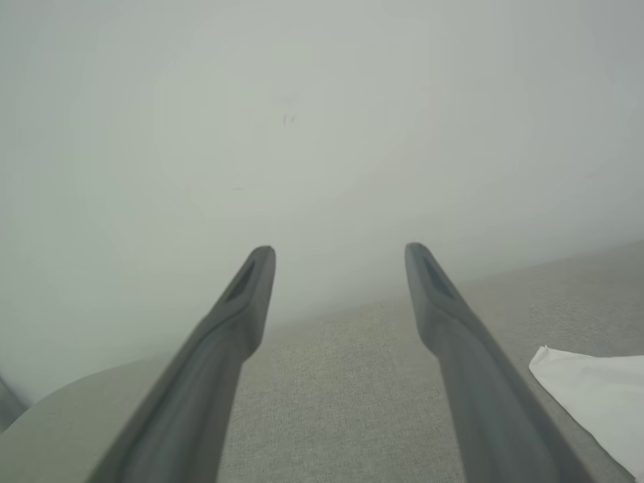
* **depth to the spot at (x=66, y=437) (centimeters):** 35.4
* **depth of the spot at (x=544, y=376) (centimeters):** 26.6
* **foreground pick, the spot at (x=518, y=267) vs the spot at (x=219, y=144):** spot at (x=219, y=144)
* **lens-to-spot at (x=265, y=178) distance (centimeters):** 55.3
